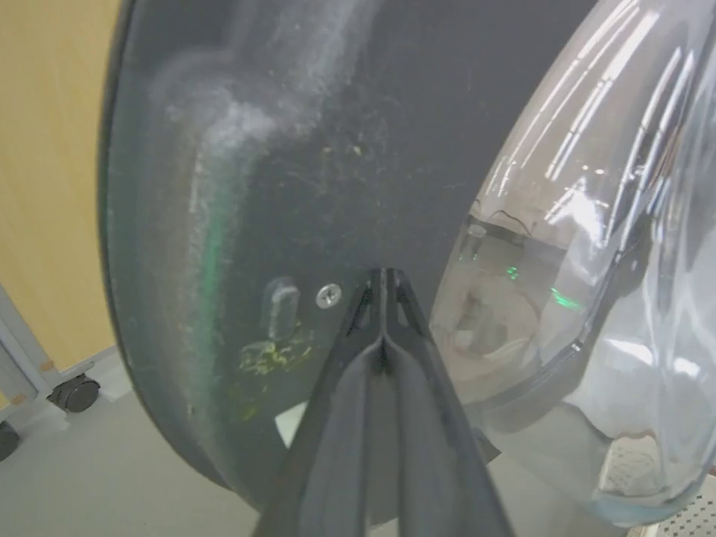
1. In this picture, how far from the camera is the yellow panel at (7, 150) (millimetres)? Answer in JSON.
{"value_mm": 527}
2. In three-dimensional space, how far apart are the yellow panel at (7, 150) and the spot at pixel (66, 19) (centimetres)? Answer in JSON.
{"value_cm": 20.9}
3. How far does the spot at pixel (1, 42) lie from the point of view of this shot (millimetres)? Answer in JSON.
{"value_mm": 482}
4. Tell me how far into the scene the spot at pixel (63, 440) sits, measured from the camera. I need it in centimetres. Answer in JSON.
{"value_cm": 69.9}
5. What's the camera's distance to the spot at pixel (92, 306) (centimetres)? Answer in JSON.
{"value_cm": 69.8}
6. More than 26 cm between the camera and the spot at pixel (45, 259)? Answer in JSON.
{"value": true}
